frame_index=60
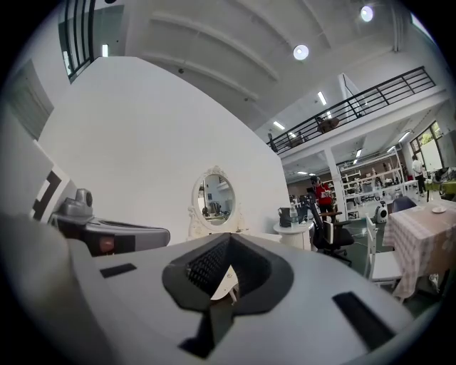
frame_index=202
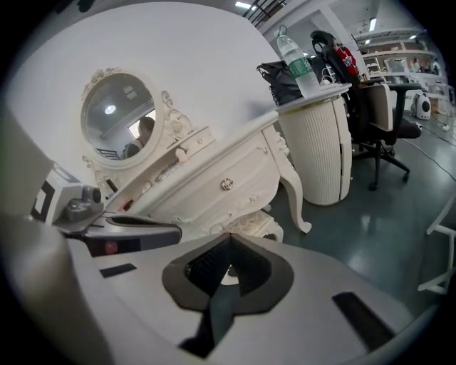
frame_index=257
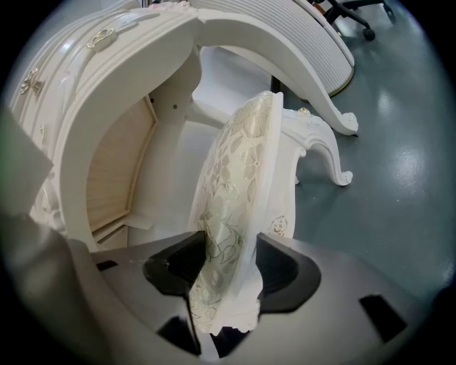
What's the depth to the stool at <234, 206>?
The stool at <234, 206> sits about 0.09 meters away.
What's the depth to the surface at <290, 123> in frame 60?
Somewhere near 5.00 meters.
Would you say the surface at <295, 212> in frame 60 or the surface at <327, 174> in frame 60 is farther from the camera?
The surface at <327, 174> in frame 60 is more distant.
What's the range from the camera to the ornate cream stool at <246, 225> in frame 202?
Roughly 0.43 meters.
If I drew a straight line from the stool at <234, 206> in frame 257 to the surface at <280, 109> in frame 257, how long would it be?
The distance is about 0.10 meters.
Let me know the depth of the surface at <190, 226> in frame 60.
Maybe 0.91 meters.
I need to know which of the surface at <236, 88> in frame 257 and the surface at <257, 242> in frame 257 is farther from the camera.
The surface at <236, 88> in frame 257 is deeper.
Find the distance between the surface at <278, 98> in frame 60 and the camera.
Depth: 3.70 meters.
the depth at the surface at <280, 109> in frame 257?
It's about 0.09 meters away.
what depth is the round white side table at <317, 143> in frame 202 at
The camera is 0.43 meters from the round white side table at <317, 143> in frame 202.
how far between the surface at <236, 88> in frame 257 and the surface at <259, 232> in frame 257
Roughly 0.73 meters.
